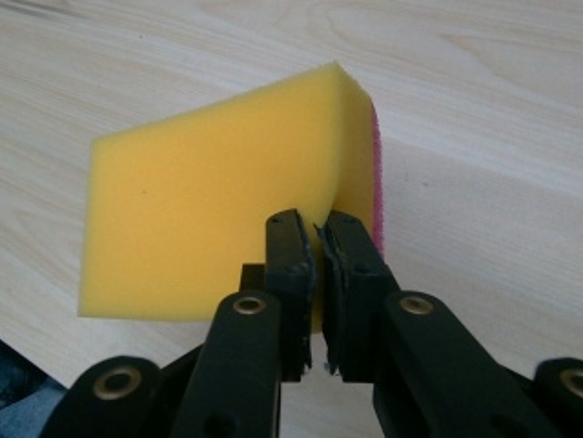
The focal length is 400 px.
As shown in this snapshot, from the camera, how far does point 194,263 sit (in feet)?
0.46

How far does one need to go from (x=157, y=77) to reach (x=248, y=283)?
212mm

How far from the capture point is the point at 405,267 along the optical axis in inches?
7.43

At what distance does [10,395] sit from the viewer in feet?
1.19

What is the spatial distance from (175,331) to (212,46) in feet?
0.58

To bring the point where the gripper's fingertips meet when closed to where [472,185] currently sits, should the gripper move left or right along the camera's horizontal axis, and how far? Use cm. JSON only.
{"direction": "right", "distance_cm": 8.3}

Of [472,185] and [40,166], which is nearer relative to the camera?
[472,185]

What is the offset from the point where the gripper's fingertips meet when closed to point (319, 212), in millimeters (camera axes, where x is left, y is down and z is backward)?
(-3, -8, 2)

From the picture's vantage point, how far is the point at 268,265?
0.08m

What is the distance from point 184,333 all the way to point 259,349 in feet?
0.50

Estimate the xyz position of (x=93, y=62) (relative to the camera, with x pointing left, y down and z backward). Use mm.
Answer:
(138, -109, -270)

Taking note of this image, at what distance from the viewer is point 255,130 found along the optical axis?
0.438 feet

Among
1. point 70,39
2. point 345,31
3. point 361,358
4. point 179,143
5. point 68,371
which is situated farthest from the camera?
point 70,39

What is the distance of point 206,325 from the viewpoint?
7.81 inches

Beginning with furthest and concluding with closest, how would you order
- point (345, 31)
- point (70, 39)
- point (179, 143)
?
1. point (70, 39)
2. point (345, 31)
3. point (179, 143)

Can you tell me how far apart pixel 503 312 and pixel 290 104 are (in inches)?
5.11

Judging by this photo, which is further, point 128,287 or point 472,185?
point 472,185

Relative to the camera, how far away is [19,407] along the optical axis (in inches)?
11.74

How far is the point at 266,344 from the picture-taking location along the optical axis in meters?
0.06

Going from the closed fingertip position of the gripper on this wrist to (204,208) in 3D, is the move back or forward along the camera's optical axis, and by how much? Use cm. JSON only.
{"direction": "forward", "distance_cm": 2.7}

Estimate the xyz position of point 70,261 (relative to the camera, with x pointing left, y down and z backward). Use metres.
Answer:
(0.129, 0.025, -0.225)

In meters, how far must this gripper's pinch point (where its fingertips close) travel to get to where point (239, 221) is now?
0.03

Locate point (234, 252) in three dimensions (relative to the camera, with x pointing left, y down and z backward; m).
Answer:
(0.019, 0.011, -0.128)

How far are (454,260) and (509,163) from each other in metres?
0.06

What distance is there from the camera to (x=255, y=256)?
121 mm

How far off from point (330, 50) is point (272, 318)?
20.3cm

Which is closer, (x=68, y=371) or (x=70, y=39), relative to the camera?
(x=68, y=371)
